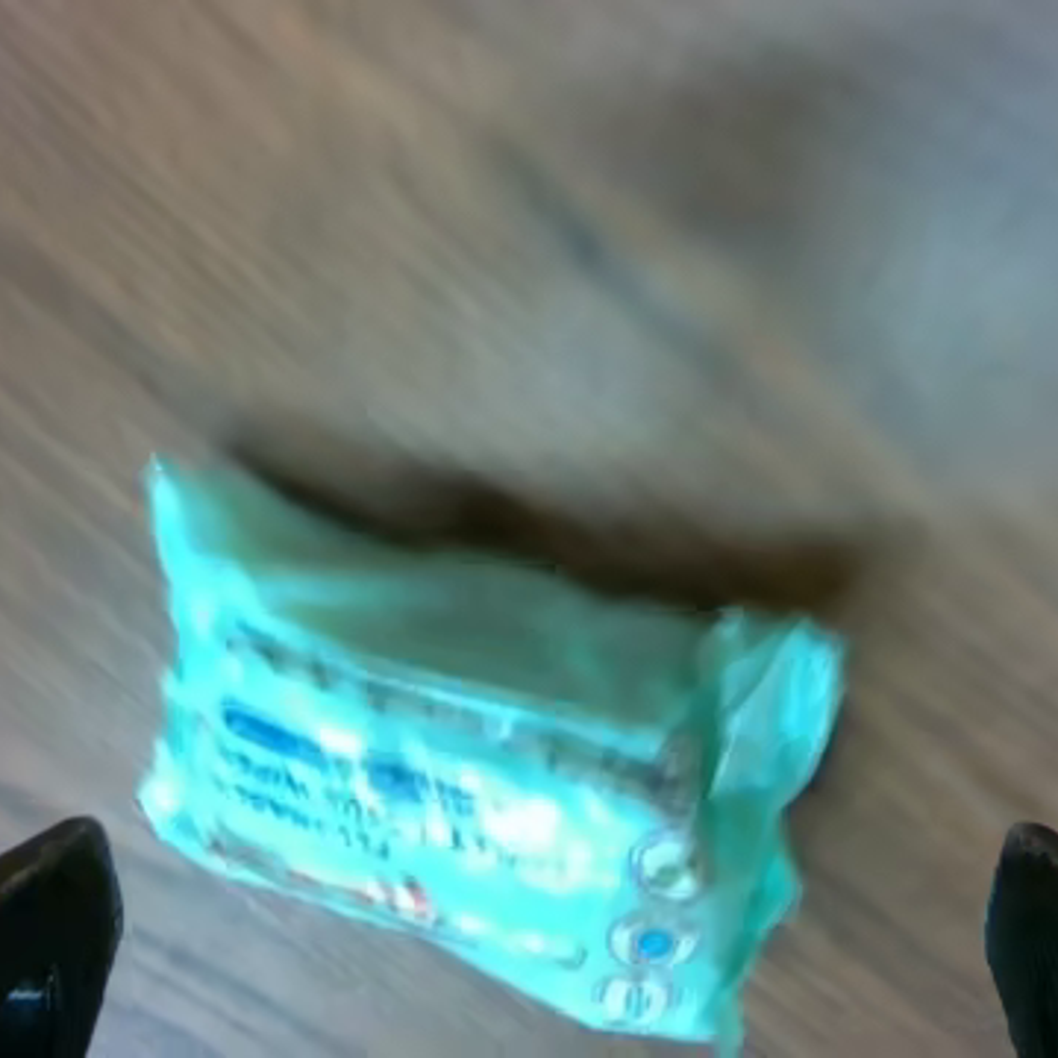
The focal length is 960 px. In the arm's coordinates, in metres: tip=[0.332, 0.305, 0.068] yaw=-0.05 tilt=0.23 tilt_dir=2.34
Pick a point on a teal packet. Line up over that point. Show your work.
Teal packet: at (486, 753)
Where the gripper would land: (608, 661)
Error right in the picture ≈ -0.017 m
Error up in the picture ≈ -0.013 m
Picture right, in the arm's axes = (cos(yaw), sin(yaw)) = (cos(-0.05), sin(-0.05)) = (0.999, -0.050)
Picture up, in the arm's axes = (-sin(yaw), cos(yaw)) = (0.050, 0.999)
Move = error right × picture right + error up × picture up = -0.017 × (0.999, -0.050) + (-0.013) × (0.050, 0.999) = (-0.018, -0.012) m
Target = tip + move = (0.332, 0.305) + (-0.018, -0.012) = (0.314, 0.293) m
Distance to move = √((-0.018)² + (-0.012)²) = 0.022 m
Lined up before moving (within 0.02 m)? 0.022 ≥ 0.02, so no
